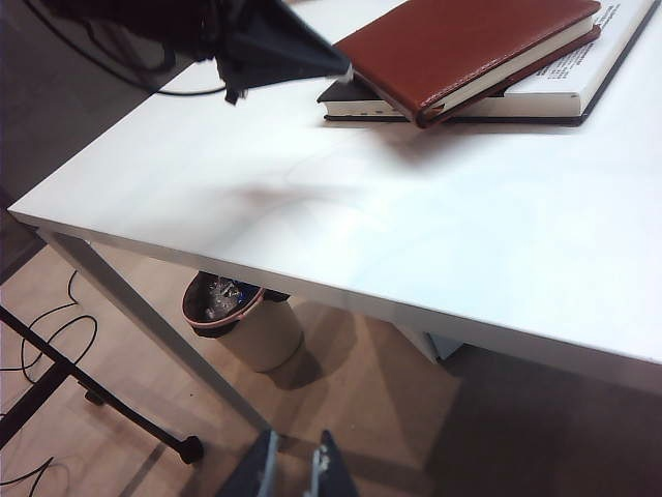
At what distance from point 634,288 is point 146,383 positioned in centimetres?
147.8

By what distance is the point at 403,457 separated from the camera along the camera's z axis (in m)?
0.979

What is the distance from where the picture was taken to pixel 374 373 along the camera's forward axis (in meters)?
1.150

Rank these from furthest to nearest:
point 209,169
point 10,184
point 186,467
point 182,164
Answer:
point 10,184 > point 186,467 > point 182,164 > point 209,169

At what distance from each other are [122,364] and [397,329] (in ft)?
3.085

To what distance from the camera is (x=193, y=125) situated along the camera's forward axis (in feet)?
2.028

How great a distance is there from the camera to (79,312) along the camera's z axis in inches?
74.92

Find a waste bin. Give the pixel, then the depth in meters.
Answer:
(233, 312), 1.133 meters

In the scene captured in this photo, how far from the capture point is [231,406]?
1.038 m

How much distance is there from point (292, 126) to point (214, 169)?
0.303 ft

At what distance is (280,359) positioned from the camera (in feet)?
4.134

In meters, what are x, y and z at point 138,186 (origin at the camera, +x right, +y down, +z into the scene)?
(-0.229, -0.069, 0.543)

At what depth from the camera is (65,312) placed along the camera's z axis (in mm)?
1942

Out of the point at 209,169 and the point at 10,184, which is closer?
the point at 209,169

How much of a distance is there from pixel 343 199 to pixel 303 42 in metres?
0.112

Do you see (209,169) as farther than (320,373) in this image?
No

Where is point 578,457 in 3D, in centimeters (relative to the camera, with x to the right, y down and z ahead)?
(43.8, 38.1, 85.6)

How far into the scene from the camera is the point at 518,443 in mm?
912
